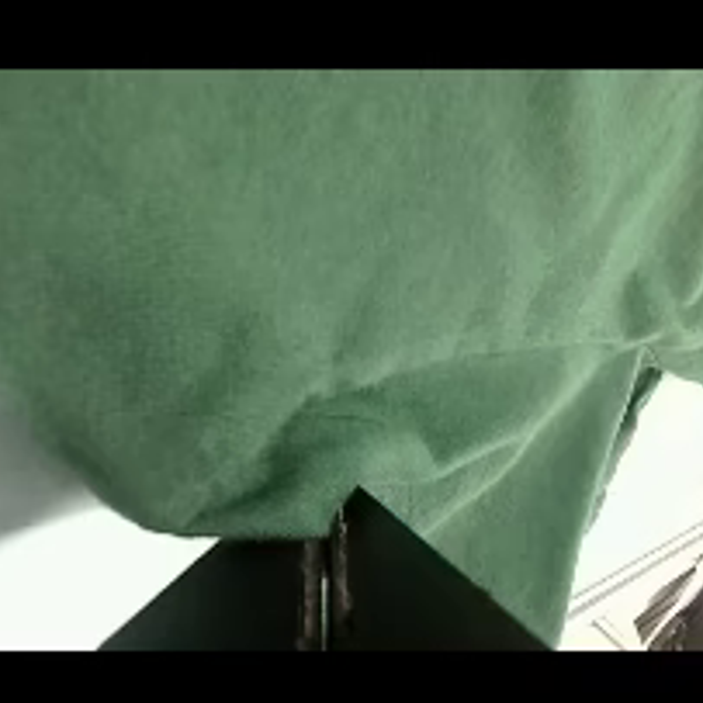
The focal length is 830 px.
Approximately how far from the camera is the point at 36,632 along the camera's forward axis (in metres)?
0.15

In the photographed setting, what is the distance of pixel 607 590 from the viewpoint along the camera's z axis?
0.44m

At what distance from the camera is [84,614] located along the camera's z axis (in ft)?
0.51

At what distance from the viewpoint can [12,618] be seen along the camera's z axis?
0.474 ft
